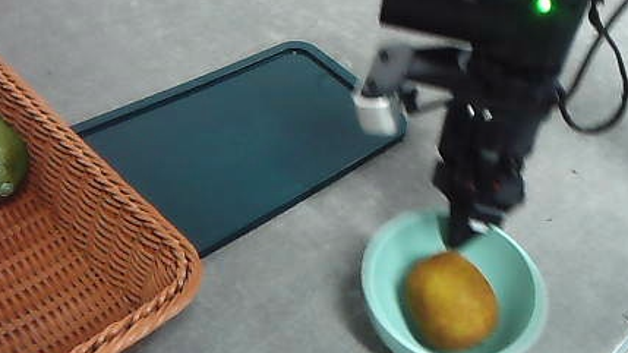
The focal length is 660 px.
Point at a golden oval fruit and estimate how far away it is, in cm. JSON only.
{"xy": [448, 298], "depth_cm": 44.0}
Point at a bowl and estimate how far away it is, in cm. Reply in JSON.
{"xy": [520, 320], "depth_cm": 44.4}
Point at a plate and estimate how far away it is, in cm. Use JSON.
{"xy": [234, 138], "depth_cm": 56.0}
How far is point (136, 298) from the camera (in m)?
0.427
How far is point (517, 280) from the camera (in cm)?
46.1
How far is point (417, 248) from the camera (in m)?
0.473
